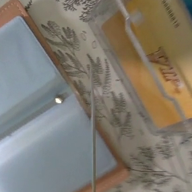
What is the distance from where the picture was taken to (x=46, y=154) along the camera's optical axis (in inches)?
7.76

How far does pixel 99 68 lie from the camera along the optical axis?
8.01 inches

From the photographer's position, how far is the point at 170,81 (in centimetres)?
17.5

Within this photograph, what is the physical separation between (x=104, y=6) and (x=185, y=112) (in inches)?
3.81

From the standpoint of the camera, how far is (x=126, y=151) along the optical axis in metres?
0.205

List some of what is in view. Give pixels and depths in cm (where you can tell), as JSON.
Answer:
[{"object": "clear tray", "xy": [189, 121]}, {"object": "gold card", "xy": [169, 67], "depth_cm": 17.2}]

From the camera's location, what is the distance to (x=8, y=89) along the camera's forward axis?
0.194 m

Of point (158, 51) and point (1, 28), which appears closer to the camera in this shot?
point (158, 51)

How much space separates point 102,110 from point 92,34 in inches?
2.31

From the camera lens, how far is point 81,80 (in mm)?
204

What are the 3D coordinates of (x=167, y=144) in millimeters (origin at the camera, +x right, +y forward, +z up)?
(56, 204, -38)

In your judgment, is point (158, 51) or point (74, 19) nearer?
point (158, 51)

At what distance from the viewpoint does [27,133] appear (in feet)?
0.644

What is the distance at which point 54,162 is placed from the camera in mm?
197

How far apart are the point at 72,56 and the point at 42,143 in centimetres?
7.1

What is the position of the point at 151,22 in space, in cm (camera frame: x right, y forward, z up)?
(3.4, 16.8, 4.6)

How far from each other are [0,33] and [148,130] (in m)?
0.133

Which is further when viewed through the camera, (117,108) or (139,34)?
(117,108)
